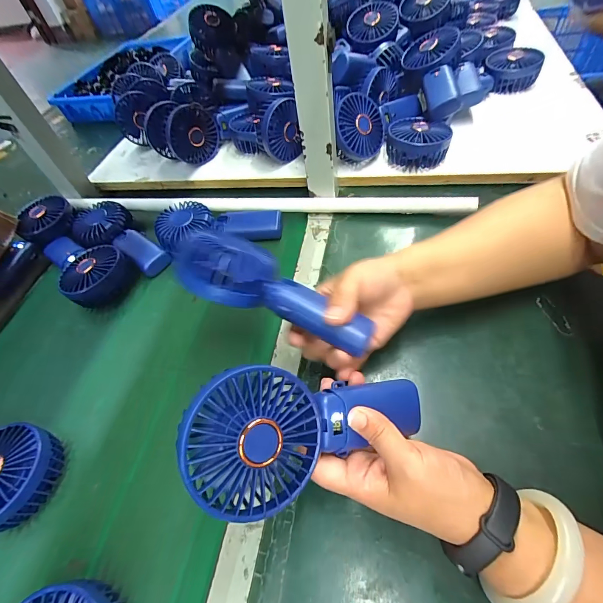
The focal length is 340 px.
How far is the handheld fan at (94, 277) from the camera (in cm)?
48.2
